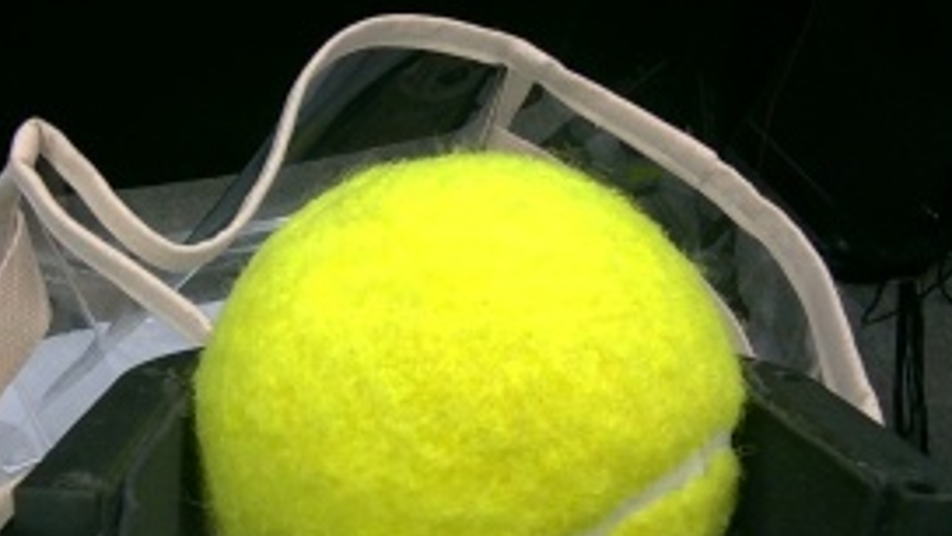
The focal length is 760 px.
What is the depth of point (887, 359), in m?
1.377
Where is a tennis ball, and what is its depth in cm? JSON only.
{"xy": [470, 387], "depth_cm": 7.0}
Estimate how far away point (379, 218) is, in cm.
8.0
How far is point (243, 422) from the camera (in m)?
0.079
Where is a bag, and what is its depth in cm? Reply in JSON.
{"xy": [110, 278], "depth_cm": 20.8}
